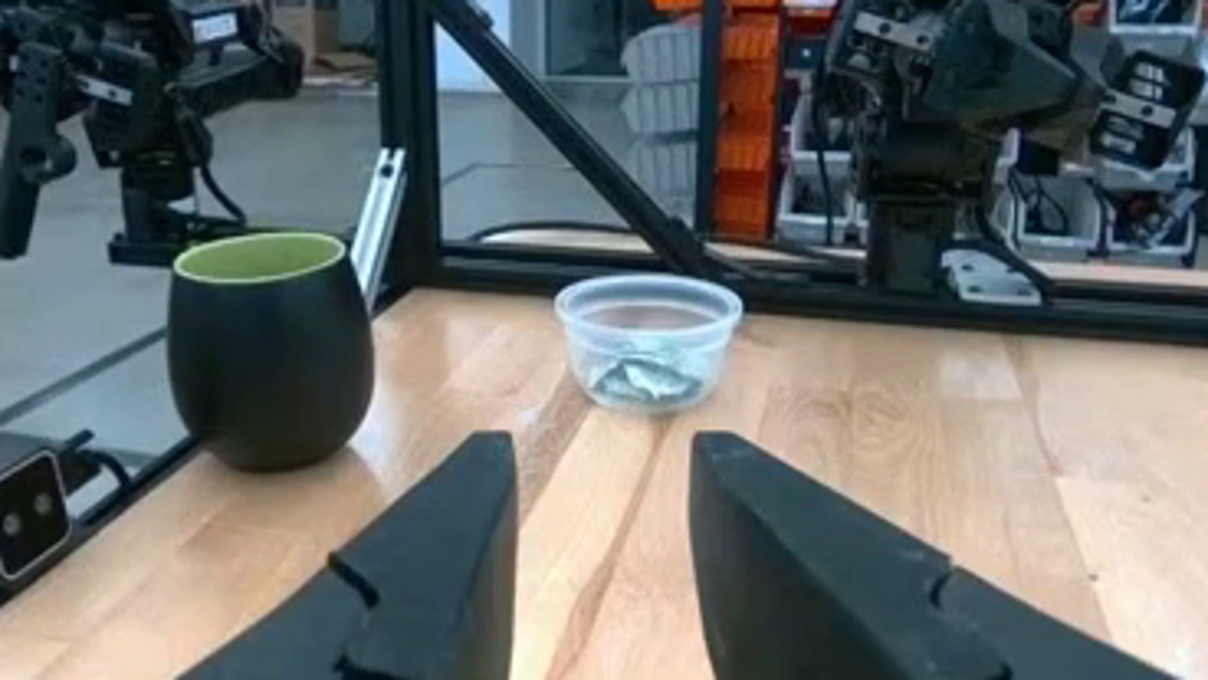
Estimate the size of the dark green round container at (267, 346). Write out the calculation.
Physical span ≈ 11.5 cm
Edges: (263, 239), (278, 468)
Span in the image = √((278 - 263)² + (468 - 239)²) = 229 px
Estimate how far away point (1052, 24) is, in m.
0.519
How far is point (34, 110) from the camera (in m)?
0.681
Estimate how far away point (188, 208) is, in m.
0.895
